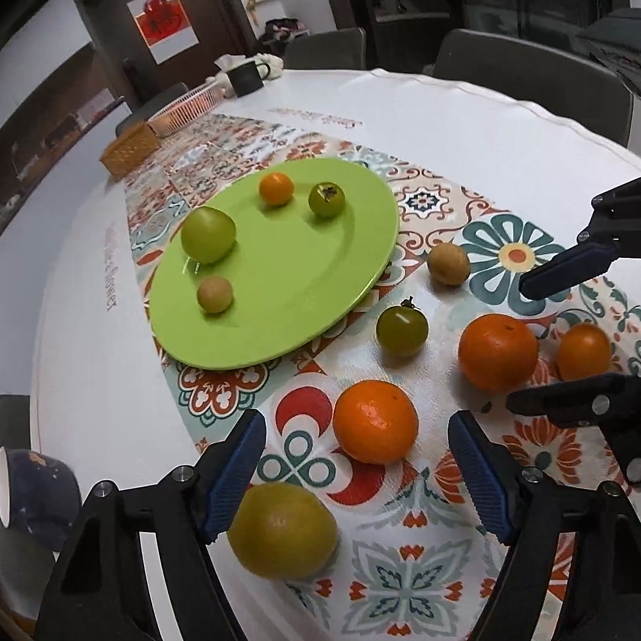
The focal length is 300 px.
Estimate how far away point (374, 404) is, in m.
0.13
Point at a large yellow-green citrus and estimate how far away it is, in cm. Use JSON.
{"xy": [283, 530], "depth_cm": 10.1}
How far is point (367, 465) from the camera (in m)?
0.15
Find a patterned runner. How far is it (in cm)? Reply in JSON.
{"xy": [409, 567], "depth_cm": 11.7}
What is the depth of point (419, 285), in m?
0.19
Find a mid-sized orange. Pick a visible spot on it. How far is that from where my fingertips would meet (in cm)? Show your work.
Where the fingertips would meet: pixel (355, 414), depth ≈ 13.1 cm
Mid-sized orange: pixel (375, 420), depth ≈ 12.3 cm
Forward = object depth - fingertip depth = 12.3 - 13.1 = -0.8 cm
Right of the fingertips ≈ 0.9 cm
Down from the fingertips ≈ 0.1 cm
Total distance = √(forward² + right² + down²) = √((-0.8)² + 0.9² + 0.1²) = 1.2 cm
